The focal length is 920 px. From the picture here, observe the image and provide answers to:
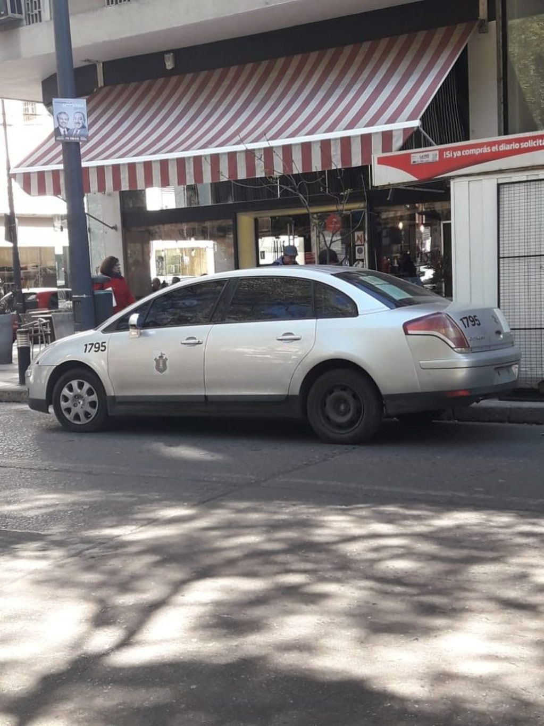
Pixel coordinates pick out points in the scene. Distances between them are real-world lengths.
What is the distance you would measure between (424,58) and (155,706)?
11.4m

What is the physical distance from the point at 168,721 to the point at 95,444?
567cm

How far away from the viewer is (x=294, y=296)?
327 inches

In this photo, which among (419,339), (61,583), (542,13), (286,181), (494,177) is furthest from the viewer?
(286,181)

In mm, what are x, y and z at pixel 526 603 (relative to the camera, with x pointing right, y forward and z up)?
(1163, 4219, -1099)

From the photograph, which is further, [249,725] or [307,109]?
[307,109]

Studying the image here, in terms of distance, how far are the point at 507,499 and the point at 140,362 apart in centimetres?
409

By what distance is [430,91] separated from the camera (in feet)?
39.8

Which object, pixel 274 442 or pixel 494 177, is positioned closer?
pixel 274 442

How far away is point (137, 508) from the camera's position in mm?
6184

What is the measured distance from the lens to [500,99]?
1345 centimetres

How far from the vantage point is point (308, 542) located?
17.3 feet

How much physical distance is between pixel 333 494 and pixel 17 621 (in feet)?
8.79

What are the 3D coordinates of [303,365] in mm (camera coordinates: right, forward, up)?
(278, 8062, -21)

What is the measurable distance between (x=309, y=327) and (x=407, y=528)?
2954 millimetres

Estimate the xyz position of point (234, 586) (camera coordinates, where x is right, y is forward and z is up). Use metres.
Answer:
(-0.19, 4.56, -1.10)

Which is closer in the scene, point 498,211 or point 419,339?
point 419,339

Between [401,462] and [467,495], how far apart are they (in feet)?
3.75

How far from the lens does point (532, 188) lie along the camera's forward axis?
9.98 m

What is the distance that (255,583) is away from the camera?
4.59 m

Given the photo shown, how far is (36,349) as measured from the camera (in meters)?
18.5

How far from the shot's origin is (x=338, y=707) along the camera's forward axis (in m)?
3.29

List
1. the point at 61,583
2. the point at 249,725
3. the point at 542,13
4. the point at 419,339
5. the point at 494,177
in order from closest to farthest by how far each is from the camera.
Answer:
1. the point at 249,725
2. the point at 61,583
3. the point at 419,339
4. the point at 494,177
5. the point at 542,13
